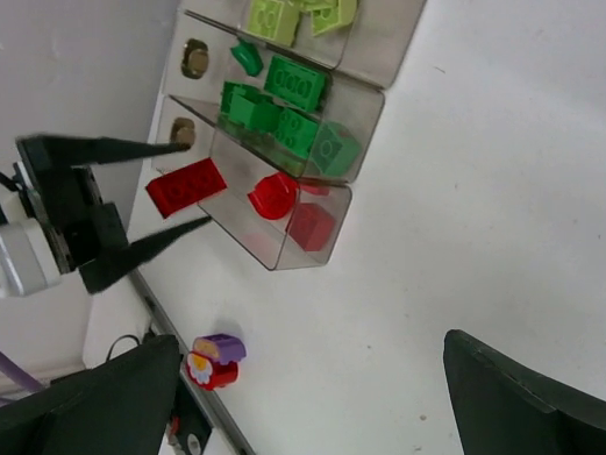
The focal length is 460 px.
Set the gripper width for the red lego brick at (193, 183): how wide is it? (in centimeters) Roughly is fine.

3 centimeters, roughly.

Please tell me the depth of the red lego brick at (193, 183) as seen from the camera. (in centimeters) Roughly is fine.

40 centimeters from the camera.

